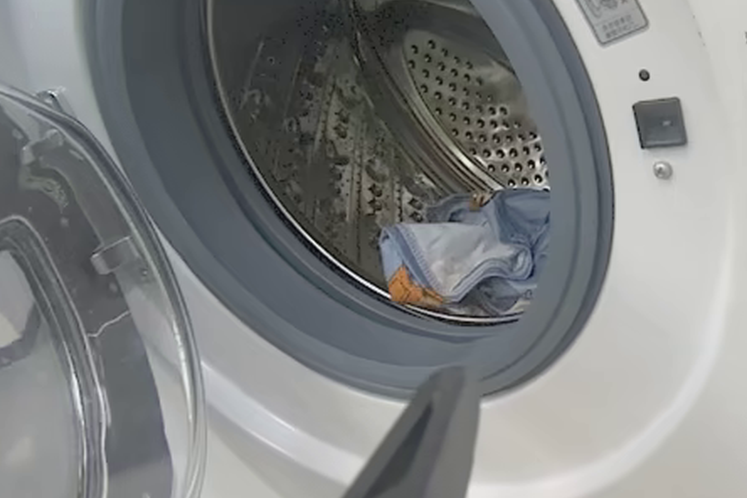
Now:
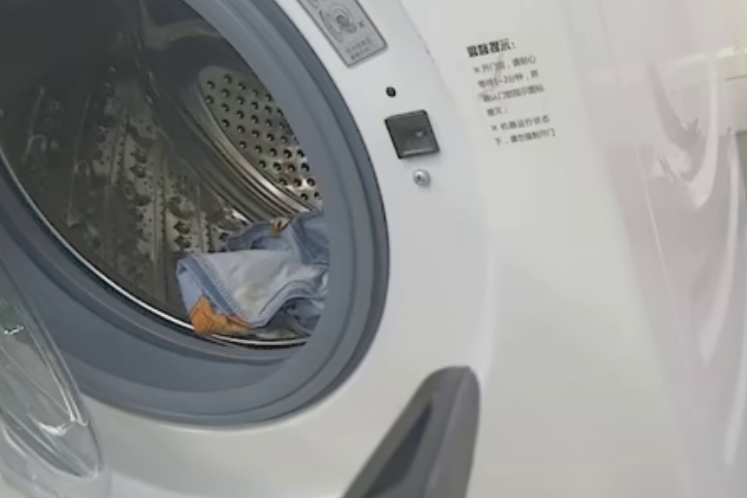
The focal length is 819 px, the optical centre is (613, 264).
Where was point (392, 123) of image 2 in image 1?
[640, 109]
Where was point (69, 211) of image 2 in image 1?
[279, 165]
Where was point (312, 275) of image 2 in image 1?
[508, 254]
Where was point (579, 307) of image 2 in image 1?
out of view
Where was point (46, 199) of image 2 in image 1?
[260, 152]
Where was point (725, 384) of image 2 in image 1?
out of view
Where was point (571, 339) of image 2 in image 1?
out of view
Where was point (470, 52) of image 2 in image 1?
out of view
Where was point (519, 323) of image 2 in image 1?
out of view
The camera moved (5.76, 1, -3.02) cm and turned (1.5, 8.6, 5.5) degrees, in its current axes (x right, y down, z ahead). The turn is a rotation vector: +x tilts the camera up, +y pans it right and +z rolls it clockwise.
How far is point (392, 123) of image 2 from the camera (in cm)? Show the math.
In image 1: (640, 109)
Lens distortion: small
Corrected for the turn = (640, 109) rotated by (-1.5, -8.6, -5.5) degrees = (503, 134)
Disparity in x = 503 - 392 = 111 px
Pixels from centre = 503 - 613 = -110 px
Depth = (focal length × move right - pixels from centre × move ahead) / disparity = (819 × 5.76 - (-110) × (-3.02)) / 111 = (4717.44 - 332.2) / 111 = 4385.24 / 111 = 39.5 cm
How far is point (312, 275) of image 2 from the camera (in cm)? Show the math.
In image 1: (508, 254)
Lens distortion: small
Corrected for the turn = (508, 254) rotated by (-1.5, -8.6, -5.5) degrees = (380, 292)
Disparity in x = 380 - 312 = 68 px
Pixels from centre = 380 - 613 = -233 px
Depth = (focal length × move right - pixels from centre × move ahead) / disparity = (819 × 5.76 - (-233) × (-3.02)) / 68 = (4717.44 - 703.66) / 68 = 4013.78 / 68 = 59.0 cm
